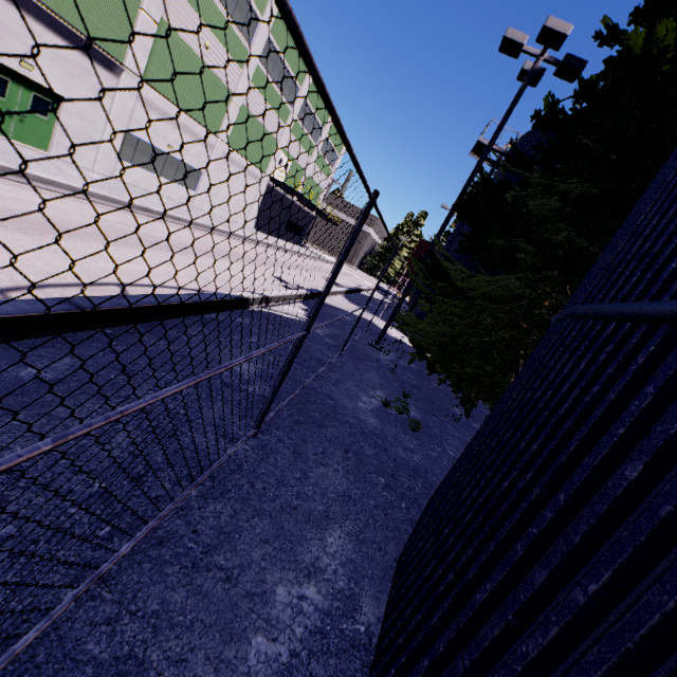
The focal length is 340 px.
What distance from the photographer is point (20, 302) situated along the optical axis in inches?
160

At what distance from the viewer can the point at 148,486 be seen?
2893mm

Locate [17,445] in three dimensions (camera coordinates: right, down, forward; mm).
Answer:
(-2529, 846, 2666)

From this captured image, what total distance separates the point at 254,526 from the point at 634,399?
2940 mm

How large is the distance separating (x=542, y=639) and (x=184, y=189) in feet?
90.2

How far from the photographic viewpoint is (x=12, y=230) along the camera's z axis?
6492 millimetres

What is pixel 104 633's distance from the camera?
6.33 feet

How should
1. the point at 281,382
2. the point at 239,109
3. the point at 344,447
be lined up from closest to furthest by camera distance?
the point at 281,382 → the point at 344,447 → the point at 239,109

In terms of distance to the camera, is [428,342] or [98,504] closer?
[98,504]

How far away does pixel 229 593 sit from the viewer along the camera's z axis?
7.98 ft

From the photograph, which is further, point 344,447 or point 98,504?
point 344,447

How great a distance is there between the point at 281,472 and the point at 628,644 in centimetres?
329

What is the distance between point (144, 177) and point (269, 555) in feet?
76.8

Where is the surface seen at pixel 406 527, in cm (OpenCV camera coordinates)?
(81, 226, 404)

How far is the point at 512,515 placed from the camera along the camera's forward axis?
1.80 meters

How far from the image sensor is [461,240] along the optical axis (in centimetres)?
1014

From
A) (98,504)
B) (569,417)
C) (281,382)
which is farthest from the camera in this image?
(281,382)

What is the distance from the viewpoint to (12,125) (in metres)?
13.6

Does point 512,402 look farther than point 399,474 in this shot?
No

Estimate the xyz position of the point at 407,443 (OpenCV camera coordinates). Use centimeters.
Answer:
(126, 191, 616)

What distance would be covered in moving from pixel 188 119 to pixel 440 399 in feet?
73.4

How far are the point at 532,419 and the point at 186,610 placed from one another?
103 inches

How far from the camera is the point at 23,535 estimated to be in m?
2.16
